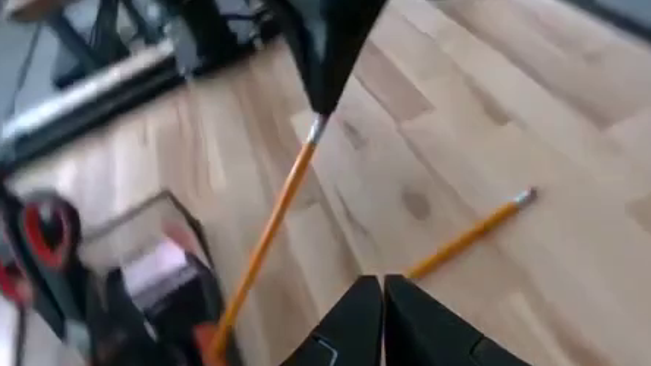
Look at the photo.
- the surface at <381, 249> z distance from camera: 373 millimetres
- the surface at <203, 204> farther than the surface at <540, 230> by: 162 millimetres
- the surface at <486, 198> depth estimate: 370 millimetres
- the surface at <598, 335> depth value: 270 millimetres
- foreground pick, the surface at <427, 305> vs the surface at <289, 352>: The surface at <427, 305>
